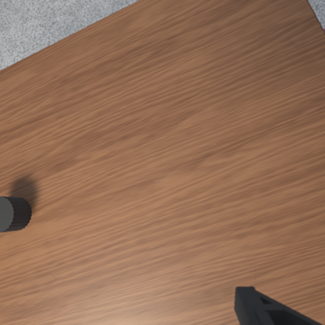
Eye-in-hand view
### Estimate the distance from the camera to the cap located at (7, 214). Give it in m. Round it.
About 0.30 meters

### So how far away from us is the spot at pixel (37, 25) in this picture? Give it in m. Round it.
About 1.34 meters

### i need the depth for the spot at pixel (290, 136)
Give it in m. Round it.
About 0.28 meters

### Camera distance of the spot at pixel (238, 82)? Give it in m. Round it.
About 0.30 meters

